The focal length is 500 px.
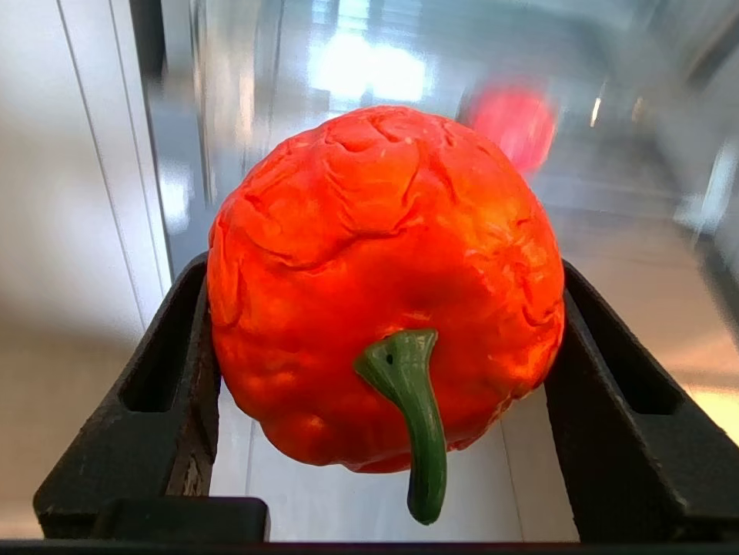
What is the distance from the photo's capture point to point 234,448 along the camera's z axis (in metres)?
1.079

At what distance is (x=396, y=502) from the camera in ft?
3.588

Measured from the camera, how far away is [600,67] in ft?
2.020

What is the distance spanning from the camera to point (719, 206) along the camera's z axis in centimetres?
48.9

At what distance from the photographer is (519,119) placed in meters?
0.390

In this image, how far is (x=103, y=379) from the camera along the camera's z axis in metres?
1.091

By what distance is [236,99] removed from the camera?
1.233 feet

